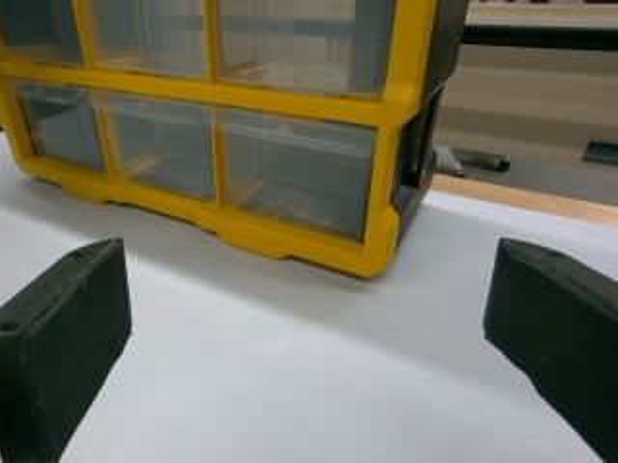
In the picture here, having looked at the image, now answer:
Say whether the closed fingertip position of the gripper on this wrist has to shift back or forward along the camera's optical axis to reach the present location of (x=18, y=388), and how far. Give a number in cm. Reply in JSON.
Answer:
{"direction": "back", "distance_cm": 5.5}

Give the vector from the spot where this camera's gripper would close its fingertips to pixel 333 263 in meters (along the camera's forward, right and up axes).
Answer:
(0.176, 0.018, -0.015)

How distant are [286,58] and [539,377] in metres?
0.218

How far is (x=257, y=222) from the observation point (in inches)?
12.12

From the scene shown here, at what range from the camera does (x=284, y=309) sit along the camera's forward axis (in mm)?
263

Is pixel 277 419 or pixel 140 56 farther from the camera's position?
pixel 140 56

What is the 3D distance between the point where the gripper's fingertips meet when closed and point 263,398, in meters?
0.122

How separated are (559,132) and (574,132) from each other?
1.44 inches

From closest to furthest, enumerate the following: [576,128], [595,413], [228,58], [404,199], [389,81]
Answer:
[595,413] → [389,81] → [228,58] → [404,199] → [576,128]

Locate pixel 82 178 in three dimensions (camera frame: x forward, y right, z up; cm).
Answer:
(37.1, -21.0, 4.9)

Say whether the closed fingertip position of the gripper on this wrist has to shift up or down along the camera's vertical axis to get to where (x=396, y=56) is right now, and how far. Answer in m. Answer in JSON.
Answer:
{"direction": "up", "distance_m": 0.096}

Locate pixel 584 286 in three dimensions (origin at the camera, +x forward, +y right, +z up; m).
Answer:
(0.081, 0.050, -0.010)

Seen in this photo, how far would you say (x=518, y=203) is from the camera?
449mm

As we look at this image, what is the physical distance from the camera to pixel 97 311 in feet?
0.257

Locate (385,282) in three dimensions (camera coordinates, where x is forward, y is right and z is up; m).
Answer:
(0.291, 0.051, -0.035)

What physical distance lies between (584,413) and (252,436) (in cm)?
14.4

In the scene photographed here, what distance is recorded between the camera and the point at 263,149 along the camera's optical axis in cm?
29.0

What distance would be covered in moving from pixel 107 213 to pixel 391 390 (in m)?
0.284

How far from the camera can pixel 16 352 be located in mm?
57

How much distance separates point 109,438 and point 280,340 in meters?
0.100

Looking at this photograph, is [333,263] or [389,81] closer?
[389,81]

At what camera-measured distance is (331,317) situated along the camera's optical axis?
0.851 feet

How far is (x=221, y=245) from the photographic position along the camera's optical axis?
12.70 inches

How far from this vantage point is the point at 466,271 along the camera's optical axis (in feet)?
1.008

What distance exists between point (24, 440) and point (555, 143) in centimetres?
146.9

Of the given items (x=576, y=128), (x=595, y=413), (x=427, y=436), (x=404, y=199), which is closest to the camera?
(x=595, y=413)

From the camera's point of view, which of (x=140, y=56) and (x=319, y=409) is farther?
(x=140, y=56)
